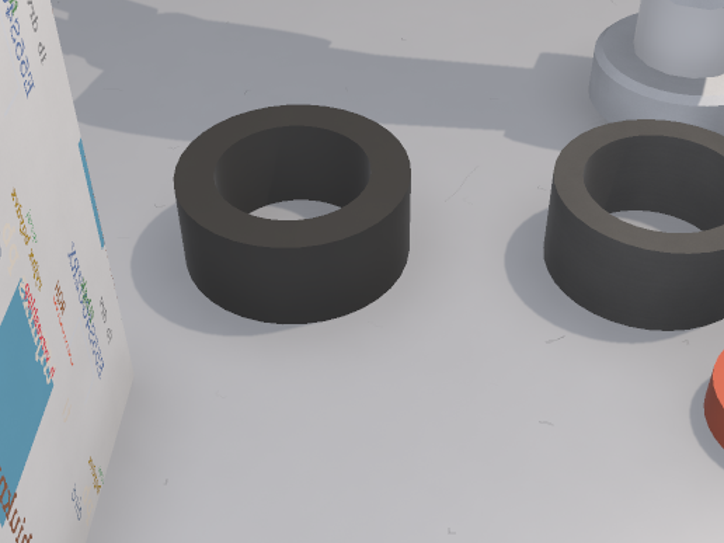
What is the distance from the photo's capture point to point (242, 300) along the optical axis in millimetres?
518

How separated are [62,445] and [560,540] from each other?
19.5 cm

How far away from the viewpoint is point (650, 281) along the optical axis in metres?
0.497

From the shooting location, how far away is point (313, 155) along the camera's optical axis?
571 mm

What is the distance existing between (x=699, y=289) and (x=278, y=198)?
8.75 inches

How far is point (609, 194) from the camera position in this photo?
571 millimetres

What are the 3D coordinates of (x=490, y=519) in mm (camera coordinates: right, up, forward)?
(51, -99, 438)

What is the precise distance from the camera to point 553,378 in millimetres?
494

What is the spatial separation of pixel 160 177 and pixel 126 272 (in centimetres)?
7.9

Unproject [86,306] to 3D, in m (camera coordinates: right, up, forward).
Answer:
(-0.106, -0.014, 0.422)

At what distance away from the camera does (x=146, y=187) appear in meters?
0.602

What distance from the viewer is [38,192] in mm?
366

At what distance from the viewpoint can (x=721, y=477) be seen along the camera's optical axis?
452 mm

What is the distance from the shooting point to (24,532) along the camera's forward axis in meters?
0.362

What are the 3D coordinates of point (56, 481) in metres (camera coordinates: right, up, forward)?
(-0.110, -0.076, 0.393)
